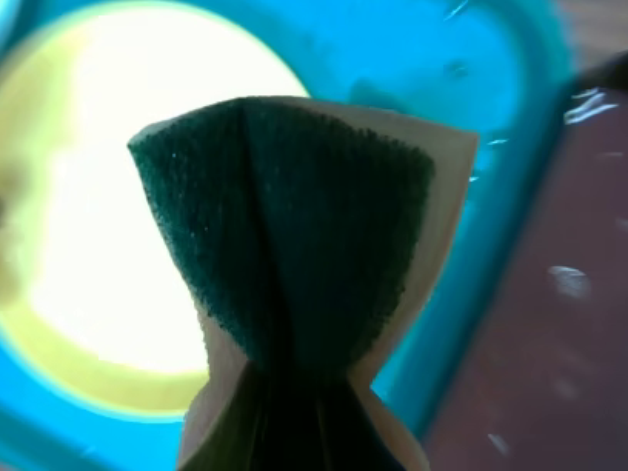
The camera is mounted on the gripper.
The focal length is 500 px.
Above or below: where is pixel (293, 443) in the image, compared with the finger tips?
below
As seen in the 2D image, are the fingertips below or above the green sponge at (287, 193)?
below
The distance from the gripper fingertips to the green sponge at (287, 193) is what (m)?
0.037
